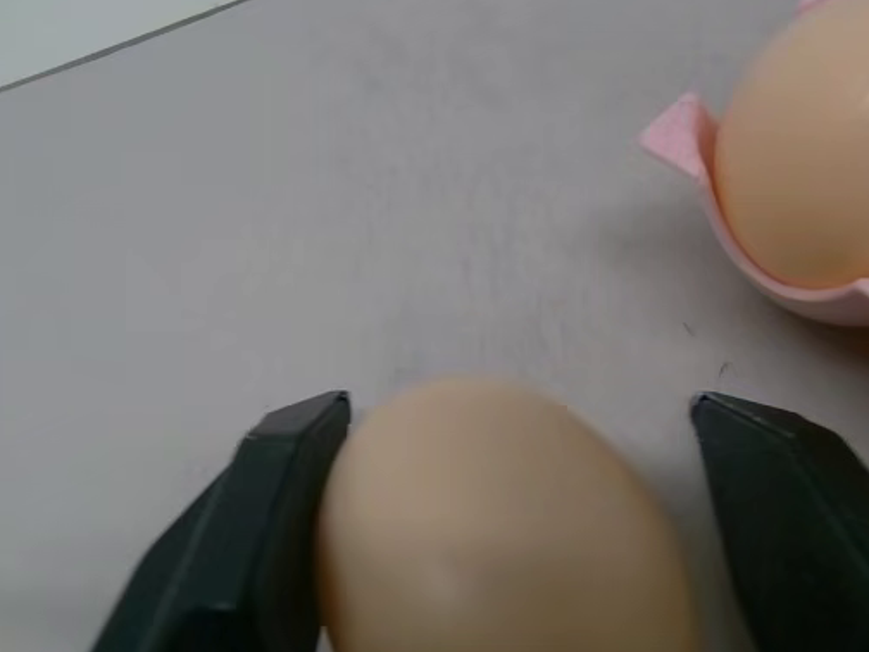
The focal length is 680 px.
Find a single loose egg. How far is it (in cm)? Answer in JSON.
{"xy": [504, 568], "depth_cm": 6.8}
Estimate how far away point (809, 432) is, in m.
0.083
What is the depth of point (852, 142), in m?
0.073
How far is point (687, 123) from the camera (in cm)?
9.3
